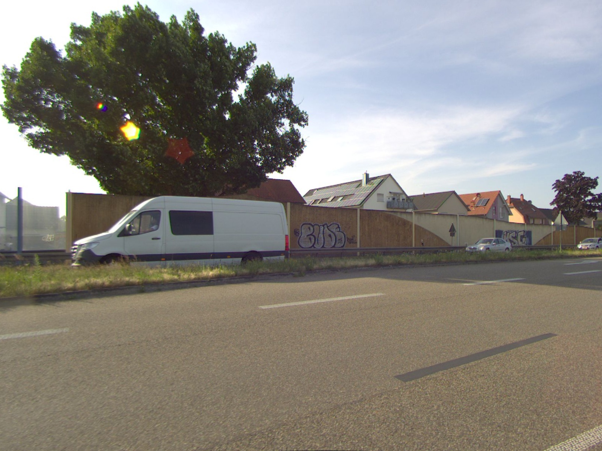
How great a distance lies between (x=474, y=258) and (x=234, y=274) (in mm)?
11712

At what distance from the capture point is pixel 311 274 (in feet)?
35.5

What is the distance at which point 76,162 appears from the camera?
2359cm

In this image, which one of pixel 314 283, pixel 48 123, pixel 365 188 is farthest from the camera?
pixel 365 188

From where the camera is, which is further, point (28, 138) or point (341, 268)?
point (28, 138)

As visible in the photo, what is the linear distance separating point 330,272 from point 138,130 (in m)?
14.4

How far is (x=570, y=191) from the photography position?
189 feet

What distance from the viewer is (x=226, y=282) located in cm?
914

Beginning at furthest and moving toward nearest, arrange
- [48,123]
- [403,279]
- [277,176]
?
[277,176] → [48,123] → [403,279]

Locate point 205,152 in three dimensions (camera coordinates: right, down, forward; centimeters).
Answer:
(-648, -481, 2585)

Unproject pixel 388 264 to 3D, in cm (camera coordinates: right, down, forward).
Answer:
(328, 143, 1373)

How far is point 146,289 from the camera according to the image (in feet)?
27.1

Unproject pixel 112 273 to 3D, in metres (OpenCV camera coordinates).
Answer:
(-4.20, 1.03, 8.64)

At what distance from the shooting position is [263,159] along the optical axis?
977 inches

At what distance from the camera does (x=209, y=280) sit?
9604 mm

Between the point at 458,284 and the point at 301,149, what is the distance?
19913 mm

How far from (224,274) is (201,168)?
15812 millimetres

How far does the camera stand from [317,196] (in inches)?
2759

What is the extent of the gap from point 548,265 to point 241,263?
39.8ft

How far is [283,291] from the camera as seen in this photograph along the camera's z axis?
806 centimetres

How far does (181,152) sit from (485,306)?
65.0 ft

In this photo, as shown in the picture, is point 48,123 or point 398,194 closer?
point 48,123
